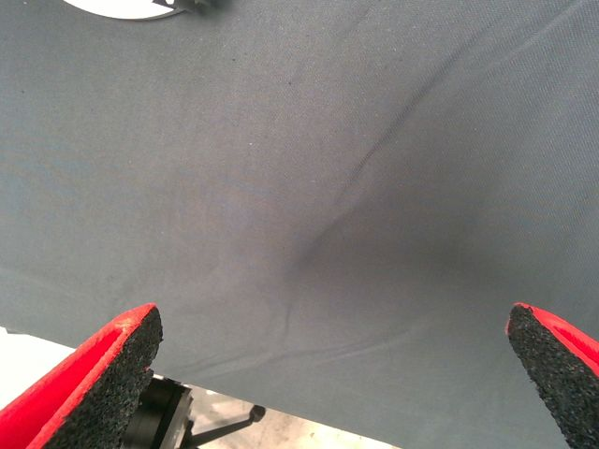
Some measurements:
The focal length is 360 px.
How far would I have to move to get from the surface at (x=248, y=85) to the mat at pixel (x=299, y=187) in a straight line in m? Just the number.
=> 0.060
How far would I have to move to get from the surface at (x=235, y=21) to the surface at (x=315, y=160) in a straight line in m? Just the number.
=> 0.078
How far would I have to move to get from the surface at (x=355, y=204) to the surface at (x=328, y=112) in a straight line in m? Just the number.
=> 0.053
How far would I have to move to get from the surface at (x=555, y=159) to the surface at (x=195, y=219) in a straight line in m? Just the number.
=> 0.203
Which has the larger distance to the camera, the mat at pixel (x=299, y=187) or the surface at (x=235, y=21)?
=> mat at pixel (x=299, y=187)
